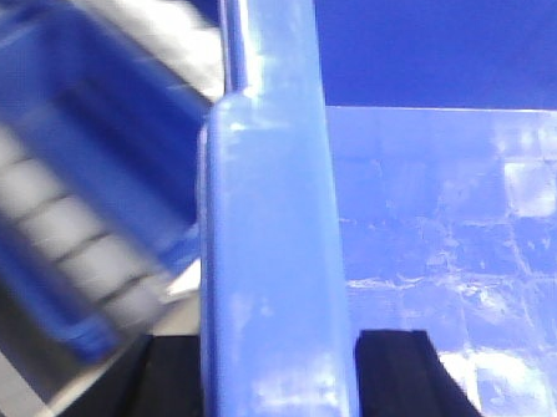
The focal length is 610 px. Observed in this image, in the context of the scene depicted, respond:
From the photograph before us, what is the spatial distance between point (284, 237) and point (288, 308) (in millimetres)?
11

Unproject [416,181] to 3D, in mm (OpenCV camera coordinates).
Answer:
(64, -13, 286)

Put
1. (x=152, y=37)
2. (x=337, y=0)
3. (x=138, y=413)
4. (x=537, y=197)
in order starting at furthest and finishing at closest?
(x=152, y=37), (x=537, y=197), (x=337, y=0), (x=138, y=413)

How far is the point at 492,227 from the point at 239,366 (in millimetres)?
258

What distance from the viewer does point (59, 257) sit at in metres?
0.39

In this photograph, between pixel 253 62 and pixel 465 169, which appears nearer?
pixel 253 62

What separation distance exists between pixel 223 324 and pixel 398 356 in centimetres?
2.8

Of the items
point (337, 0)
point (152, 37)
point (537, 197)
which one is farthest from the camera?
point (152, 37)

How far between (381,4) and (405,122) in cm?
7.1

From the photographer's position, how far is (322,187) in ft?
0.33

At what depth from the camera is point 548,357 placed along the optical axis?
0.29 metres

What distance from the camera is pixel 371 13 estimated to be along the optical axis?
25.9 cm

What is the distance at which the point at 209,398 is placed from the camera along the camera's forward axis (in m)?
0.09

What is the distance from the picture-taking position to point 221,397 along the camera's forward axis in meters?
0.08

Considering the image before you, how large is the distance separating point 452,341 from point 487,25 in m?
0.14

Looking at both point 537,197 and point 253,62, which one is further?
point 537,197

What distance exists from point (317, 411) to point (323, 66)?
0.25 m

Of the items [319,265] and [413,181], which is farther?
[413,181]

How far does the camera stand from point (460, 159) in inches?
13.19

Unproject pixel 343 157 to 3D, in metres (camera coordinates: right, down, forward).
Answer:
(0.031, -0.025, 0.297)

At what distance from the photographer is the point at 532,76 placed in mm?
292

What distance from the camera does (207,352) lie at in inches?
3.55

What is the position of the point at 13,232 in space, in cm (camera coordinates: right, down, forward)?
(-16.2, 1.4, 37.7)
